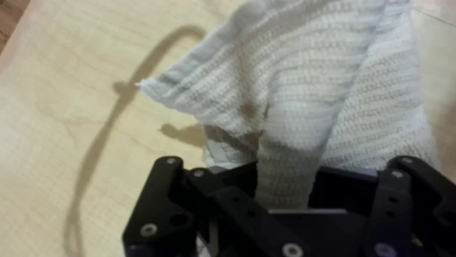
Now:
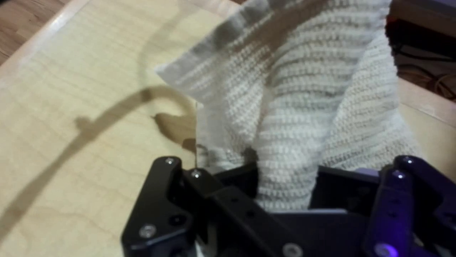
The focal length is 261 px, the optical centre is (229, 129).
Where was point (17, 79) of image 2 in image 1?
[43, 13]
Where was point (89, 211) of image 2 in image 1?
[112, 119]
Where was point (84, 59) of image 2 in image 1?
out of view
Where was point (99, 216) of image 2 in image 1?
[119, 123]
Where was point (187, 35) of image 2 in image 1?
out of view
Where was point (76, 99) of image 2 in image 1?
[89, 27]
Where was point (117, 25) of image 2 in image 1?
out of view
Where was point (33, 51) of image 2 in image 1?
out of view
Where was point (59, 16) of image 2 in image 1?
out of view
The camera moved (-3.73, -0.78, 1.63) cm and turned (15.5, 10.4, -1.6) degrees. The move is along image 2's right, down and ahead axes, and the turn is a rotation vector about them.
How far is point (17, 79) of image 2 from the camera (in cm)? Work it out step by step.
Match in image 1: (43, 13)
Lens distortion: small
Without the rotation = (43, 13) rotated by (-15.5, -10.4, 1.6) degrees = (-15, 73)
Parallax in x = -15 - 17 = -32 px
Pixels from centre = -15 - 229 = -244 px
Depth = (focal length * move right - pixels from centre * move ahead) / parallax = (261 * (-3.73) - (-244) * 1.63) / (-32) = (-973.53 - (-397.72)) / (-32) = -575.81 / (-32) = 18.0 cm
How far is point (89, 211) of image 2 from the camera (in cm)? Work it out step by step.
Match in image 1: (112, 119)
Lens distortion: small
Without the rotation = (112, 119) rotated by (-15.5, -10.4, 1.6) degrees = (44, 189)
Parallax in x = 44 - 89 = -45 px
Pixels from centre = 44 - 229 = -185 px
Depth = (focal length * move right - pixels from centre * move ahead) / parallax = (261 * (-3.73) - (-185) * 1.63) / (-45) = (-973.53 - (-301.55)) / (-45) = -671.98 / (-45) = 14.9 cm
